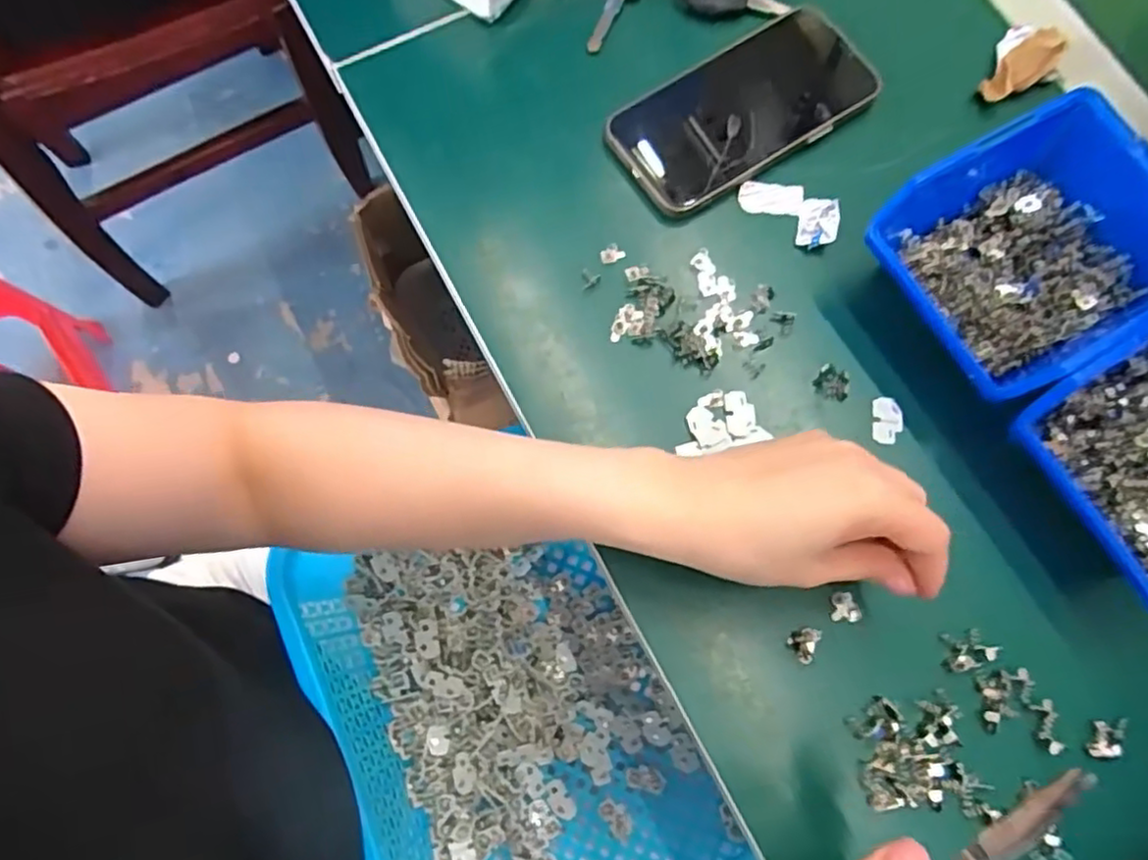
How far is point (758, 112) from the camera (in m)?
0.397
